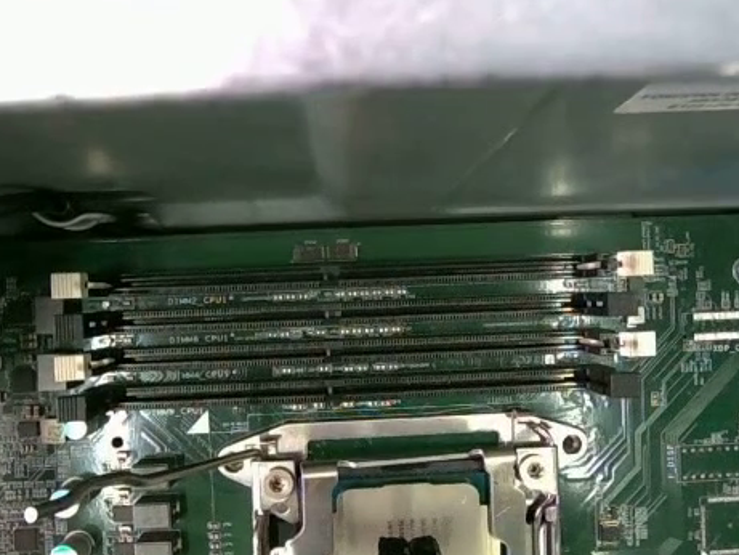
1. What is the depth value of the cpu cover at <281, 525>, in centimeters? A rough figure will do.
around 17cm
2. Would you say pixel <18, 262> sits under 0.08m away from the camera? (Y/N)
N
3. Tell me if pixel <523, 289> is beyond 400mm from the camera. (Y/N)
N
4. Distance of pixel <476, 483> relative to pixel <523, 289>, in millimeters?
around 54mm
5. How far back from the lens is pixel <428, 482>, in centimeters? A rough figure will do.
around 17cm
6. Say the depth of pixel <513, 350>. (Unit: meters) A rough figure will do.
around 0.17m
